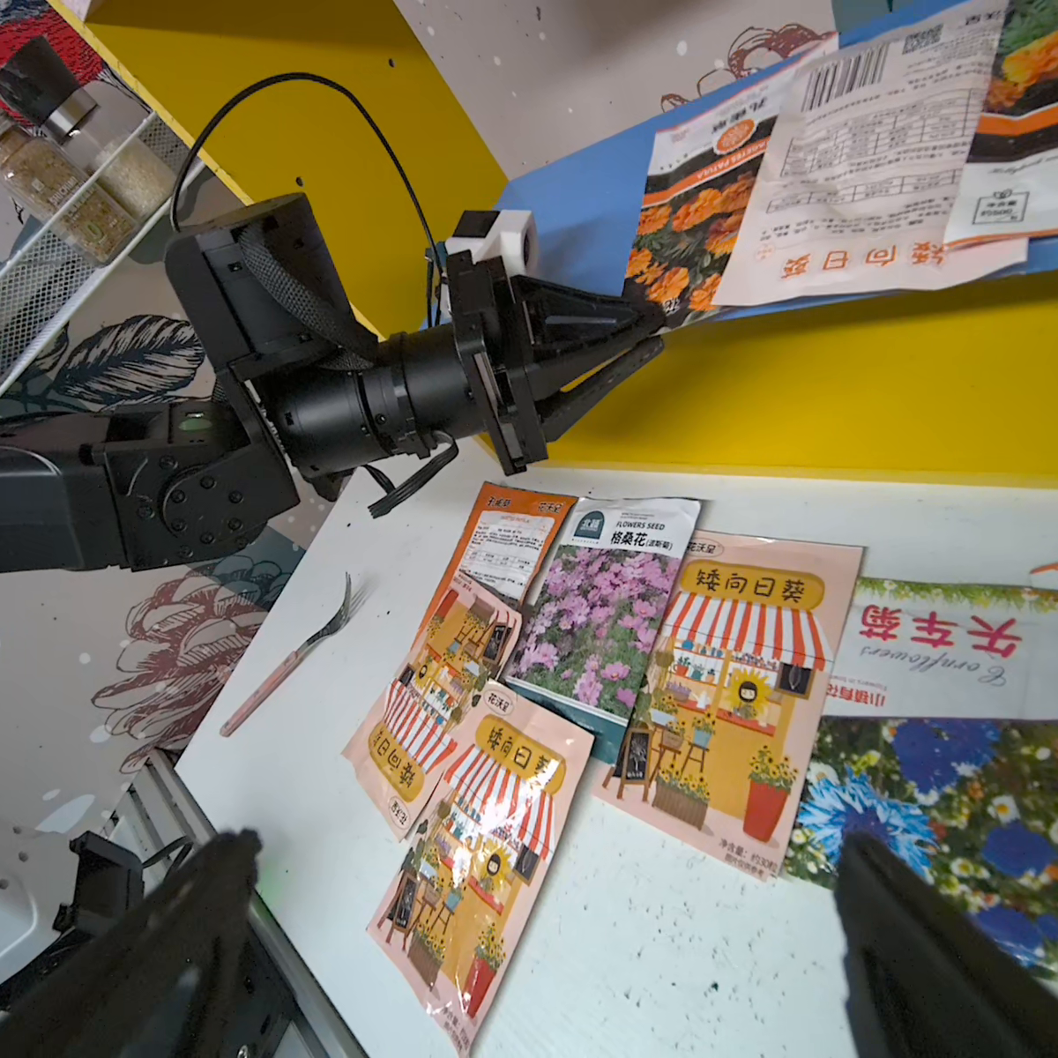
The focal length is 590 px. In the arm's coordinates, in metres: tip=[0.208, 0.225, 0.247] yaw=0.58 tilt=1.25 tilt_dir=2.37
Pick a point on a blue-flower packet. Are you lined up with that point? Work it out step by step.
Blue-flower packet: pixel (941, 805)
Going straight down, the gripper lands at: (848, 999)
Gap right in the picture ≈ 0.059 m
Gap up in the picture ≈ 0.061 m
Picture right, in the arm's axes = (cos(yaw), sin(yaw)) = (cos(0.58), sin(0.58)) = (0.836, 0.548)
Picture up, in the arm's axes = (-sin(yaw), cos(yaw)) = (-0.548, 0.836)
Move = gap right × picture right + gap up × picture up = 0.059 × (0.836, 0.548) + 0.061 × (-0.548, 0.836) = (0.016, 0.083) m
New position = tip + move = (0.208, 0.225) + (0.016, 0.083) = (0.224, 0.308) m
Length of the move = √(0.016² + 0.083²) = 0.085 m
Lined up (within 0.02 m)? 0.085 ≥ 0.02, so no
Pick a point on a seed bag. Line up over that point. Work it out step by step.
Seed bag: pixel (685, 219)
Going straight down, the gripper lands at: (848, 999)
Gap right in the picture ≈ 0.046 m, after correcting for the viewing angle (in raw pixels, the point is left of the landing spot)
Gap up in the picture ≈ 0.320 m
Picture right, in the arm's axes = (cos(yaw), sin(yaw)) = (cos(0.58), sin(0.58)) = (0.836, 0.548)
Picture up, in the arm's axes = (-sin(yaw), cos(yaw)) = (-0.548, 0.836)
Move = gap right × picture right + gap up × picture up = 0.046 × (0.836, 0.548) + 0.320 × (-0.548, 0.836) = (-0.137, 0.293) m
New position = tip + move = (0.208, 0.225) + (-0.137, 0.293) = (0.071, 0.518) m
Length of the move = √((-0.137)² + 0.293²) = 0.323 m
Lined up to begin with (within 0.02 m)? 0.323 ≥ 0.02, so no
